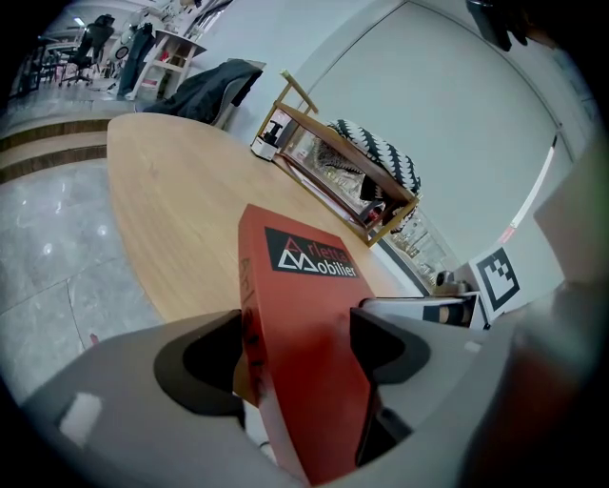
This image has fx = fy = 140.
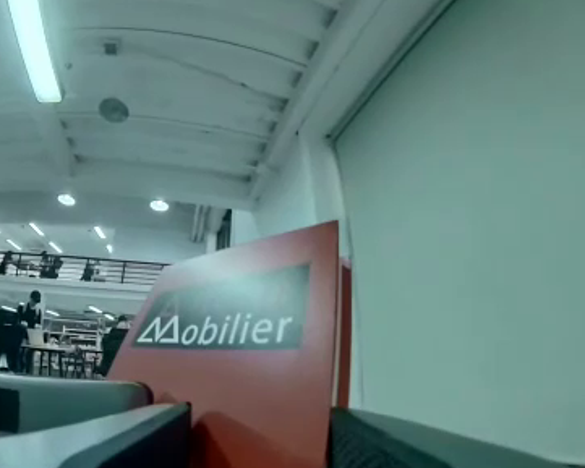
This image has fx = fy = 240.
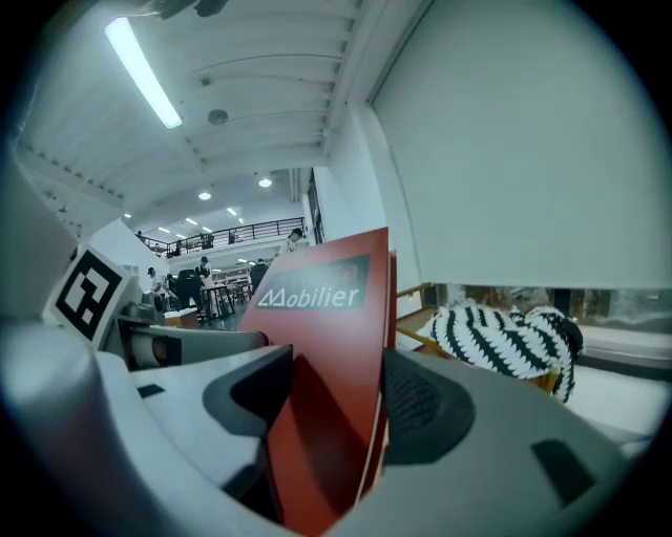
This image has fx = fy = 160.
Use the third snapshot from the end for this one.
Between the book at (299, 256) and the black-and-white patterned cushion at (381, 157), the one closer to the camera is the book.
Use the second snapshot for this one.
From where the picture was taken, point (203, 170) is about 2467 mm away.
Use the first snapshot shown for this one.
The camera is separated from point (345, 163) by 680 mm.
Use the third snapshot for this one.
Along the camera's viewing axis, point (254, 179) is 5219 mm out.
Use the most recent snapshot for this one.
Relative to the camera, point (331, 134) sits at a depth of 1683 mm.
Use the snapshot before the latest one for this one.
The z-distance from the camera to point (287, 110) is 1874 mm.
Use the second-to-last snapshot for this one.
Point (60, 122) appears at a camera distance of 1518 mm.
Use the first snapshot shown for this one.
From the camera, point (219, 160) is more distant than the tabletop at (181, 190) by 121 mm.
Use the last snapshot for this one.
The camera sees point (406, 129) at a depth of 882 mm.
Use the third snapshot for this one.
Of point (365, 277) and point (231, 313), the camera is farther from point (231, 313).
